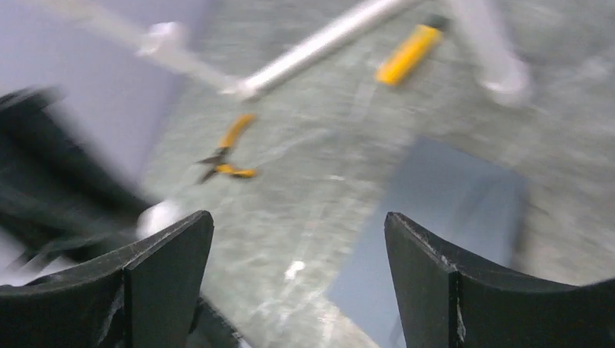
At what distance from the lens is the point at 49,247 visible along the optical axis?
21.2 cm

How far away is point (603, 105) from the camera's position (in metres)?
0.293

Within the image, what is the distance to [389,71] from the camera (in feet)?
1.360

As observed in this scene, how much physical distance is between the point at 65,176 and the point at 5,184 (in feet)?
0.088

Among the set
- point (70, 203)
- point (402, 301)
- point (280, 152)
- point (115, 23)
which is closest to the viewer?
point (402, 301)

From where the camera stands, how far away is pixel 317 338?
40.5cm

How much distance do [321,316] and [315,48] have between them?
0.373 metres

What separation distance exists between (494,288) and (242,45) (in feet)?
2.276

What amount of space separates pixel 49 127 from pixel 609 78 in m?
0.433

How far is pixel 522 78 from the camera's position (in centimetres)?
30.3

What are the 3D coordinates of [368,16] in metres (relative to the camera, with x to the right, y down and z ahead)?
(0.084, -0.215, 0.462)

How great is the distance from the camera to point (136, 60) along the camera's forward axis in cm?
72.8

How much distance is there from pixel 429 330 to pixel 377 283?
295 millimetres

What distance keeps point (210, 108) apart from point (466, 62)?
0.482m

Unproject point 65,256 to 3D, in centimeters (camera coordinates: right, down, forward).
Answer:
(-15.4, 5.2, 21.7)

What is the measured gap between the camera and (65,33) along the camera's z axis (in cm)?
63.4

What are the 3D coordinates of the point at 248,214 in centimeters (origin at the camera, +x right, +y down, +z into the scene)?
(-9.2, 6.3, 53.7)

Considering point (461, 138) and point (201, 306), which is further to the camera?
point (201, 306)

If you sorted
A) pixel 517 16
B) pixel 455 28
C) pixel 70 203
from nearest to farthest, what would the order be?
1. pixel 70 203
2. pixel 517 16
3. pixel 455 28

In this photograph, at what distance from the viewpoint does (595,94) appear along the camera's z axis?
0.979ft

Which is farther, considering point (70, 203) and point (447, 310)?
point (70, 203)

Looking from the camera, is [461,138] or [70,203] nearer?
[70,203]

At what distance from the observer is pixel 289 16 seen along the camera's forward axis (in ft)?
1.985
